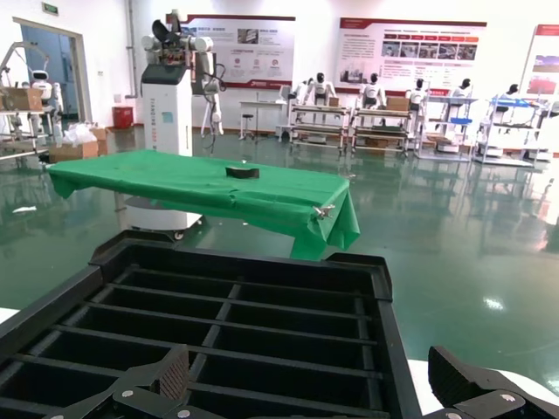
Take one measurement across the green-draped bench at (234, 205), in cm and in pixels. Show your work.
Actual span: about 128.4 cm
Edges: (52, 180), (357, 222)
Span in the image = sqrt((357 - 52)^2 + (222 - 180)^2) = 308 px
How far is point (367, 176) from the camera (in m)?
4.70
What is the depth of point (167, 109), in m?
2.25
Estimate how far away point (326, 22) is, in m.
6.51
